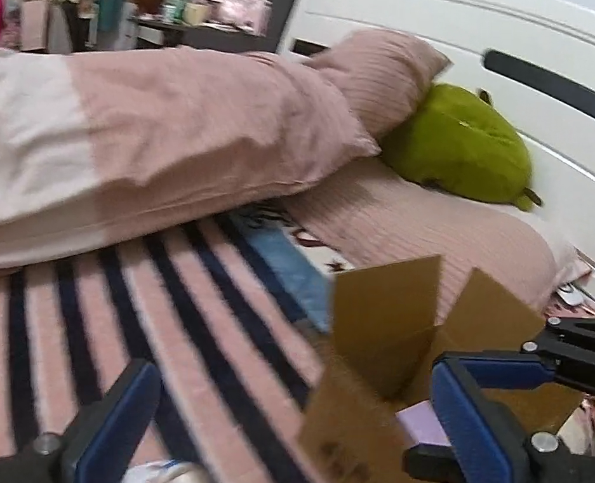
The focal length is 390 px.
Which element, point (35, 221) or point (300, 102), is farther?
point (300, 102)

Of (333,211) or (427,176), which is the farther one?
(427,176)

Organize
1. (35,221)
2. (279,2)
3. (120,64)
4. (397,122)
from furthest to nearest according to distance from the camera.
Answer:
1. (279,2)
2. (397,122)
3. (120,64)
4. (35,221)

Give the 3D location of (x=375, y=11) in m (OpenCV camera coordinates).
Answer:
(0.243, -0.722, 1.048)

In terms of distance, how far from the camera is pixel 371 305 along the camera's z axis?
0.295 metres

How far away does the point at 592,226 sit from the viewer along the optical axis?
0.620 m

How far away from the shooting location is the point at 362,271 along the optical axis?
282mm

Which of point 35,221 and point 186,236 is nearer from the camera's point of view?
point 35,221

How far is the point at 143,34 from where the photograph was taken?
73.17 inches

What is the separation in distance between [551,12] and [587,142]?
0.318m

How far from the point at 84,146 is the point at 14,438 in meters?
0.358

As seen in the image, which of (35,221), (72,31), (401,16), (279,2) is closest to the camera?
(35,221)

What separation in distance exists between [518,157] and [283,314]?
0.548m

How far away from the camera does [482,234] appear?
0.570 metres

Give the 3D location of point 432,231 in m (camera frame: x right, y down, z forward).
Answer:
(0.209, -0.017, 0.577)

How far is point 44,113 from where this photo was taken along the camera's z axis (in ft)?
1.395

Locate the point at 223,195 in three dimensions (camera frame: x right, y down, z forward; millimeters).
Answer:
(-108, -68, 557)

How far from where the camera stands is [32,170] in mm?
399

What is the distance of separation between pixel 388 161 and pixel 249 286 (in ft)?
1.436

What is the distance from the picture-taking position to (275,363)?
0.407m

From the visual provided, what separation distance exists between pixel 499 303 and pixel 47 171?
51.7 centimetres

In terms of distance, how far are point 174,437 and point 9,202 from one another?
1.106 ft

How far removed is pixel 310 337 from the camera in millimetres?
455
